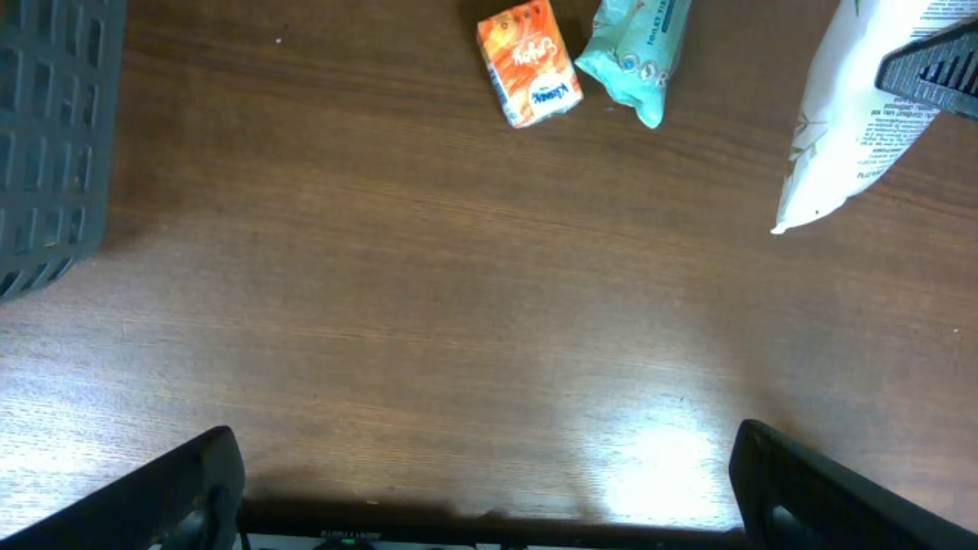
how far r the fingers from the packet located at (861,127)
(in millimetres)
approx 271 mm
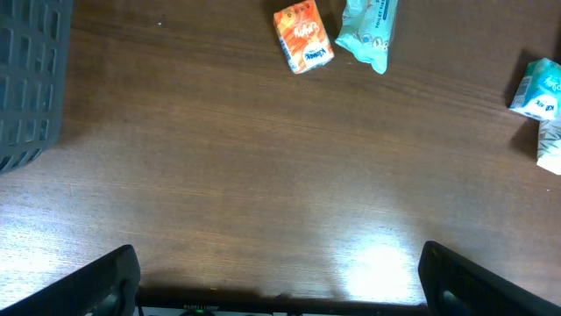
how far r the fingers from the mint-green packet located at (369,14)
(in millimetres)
approx 332 mm
